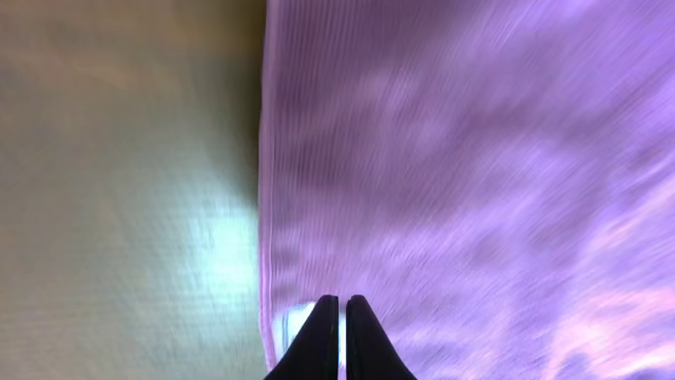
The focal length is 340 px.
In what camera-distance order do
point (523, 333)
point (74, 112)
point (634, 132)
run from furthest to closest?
point (523, 333), point (634, 132), point (74, 112)

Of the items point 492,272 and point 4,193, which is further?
point 492,272

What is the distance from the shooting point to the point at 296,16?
106 mm

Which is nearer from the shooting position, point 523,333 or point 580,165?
point 580,165

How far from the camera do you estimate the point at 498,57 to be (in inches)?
4.64

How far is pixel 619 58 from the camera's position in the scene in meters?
0.125

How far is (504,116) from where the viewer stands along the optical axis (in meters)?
0.125

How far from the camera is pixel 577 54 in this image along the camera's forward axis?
0.122 m

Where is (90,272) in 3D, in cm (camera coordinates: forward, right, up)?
(12.8, -9.5, -3.1)

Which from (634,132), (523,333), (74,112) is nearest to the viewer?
(74,112)

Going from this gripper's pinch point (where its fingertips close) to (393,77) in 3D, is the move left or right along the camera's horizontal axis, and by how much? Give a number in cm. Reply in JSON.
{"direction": "right", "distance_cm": 1.9}

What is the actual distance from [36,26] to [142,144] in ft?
0.144

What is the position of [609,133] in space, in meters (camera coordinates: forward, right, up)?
(0.134, 0.106, 0.022)

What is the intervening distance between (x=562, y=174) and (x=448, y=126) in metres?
0.056

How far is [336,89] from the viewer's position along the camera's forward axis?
0.114 metres

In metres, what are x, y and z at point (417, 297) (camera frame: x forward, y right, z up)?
(0.147, 0.033, -0.046)

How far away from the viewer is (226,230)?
13.0cm

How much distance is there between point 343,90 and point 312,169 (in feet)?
0.095

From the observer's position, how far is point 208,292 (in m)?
0.137

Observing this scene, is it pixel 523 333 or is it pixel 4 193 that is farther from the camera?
pixel 523 333

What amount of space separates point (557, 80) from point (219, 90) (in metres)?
0.120

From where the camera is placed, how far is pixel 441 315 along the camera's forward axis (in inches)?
5.97

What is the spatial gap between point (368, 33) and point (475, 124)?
5.0cm

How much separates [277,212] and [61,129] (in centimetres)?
7.6

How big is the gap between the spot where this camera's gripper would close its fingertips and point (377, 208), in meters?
0.047

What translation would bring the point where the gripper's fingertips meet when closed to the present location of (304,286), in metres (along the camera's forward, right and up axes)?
(0.041, -0.014, -0.005)

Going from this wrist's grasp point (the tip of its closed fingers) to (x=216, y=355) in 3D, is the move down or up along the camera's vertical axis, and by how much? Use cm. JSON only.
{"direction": "down", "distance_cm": 3.7}
